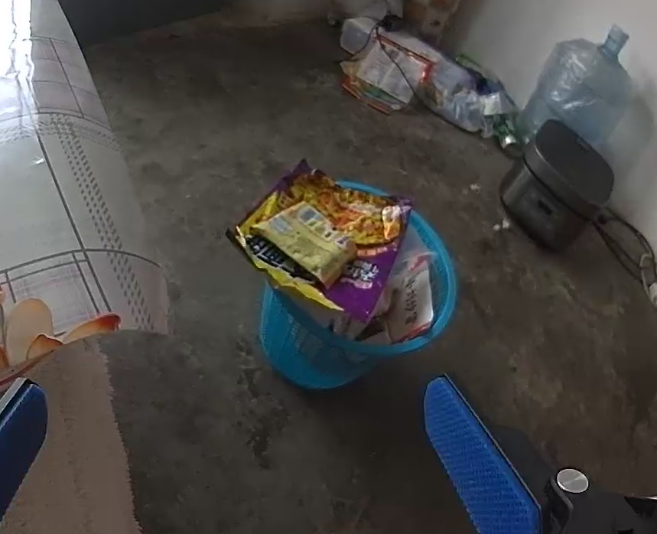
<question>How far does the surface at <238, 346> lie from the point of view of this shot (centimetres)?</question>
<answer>approx. 67.1 cm</answer>
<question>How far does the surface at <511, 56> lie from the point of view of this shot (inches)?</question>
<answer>approx. 53.6 in</answer>
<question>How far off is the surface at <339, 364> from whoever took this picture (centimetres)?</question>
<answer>approx. 58.1 cm</answer>
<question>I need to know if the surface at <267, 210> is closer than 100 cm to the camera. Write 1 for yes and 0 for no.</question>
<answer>1</answer>
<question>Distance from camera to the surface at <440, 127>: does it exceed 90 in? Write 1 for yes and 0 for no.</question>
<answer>0</answer>
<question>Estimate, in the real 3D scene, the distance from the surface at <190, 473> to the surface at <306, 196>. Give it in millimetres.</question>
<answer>approx. 382 mm</answer>
